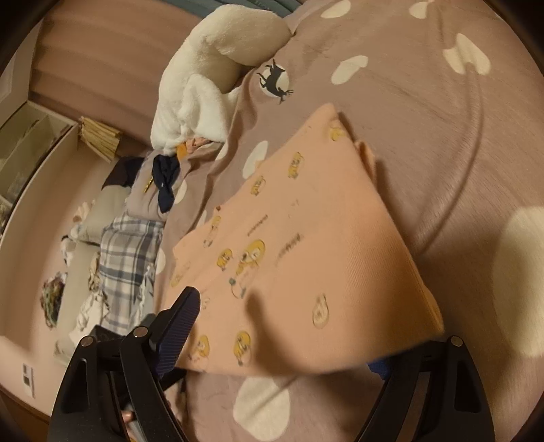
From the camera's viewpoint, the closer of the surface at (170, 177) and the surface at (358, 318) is the surface at (358, 318).
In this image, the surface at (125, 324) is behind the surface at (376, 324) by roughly 19.5 in.
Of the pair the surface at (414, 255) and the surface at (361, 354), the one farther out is the surface at (414, 255).
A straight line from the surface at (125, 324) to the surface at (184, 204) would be 20.1 in long.
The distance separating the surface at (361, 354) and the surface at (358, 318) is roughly 0.6 in.
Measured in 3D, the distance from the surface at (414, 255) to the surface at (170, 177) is 26.0 in.
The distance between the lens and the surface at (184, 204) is 17.7 in.
